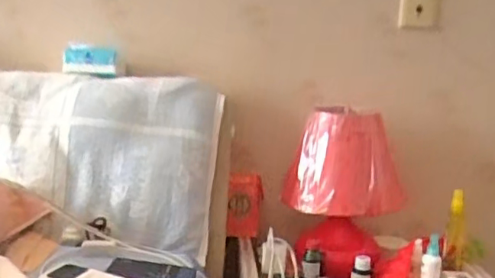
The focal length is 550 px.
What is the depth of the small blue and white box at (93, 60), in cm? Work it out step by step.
Opposite edges: (62, 57), (117, 63)
Physical span ≈ 11.9 cm
Span in pixels = √((117 - 62)² + (63 - 57)²) = 55 px
Distance = focal length · physical span / span in pixels = 550 · 11.9 / 55 = 119.0 cm
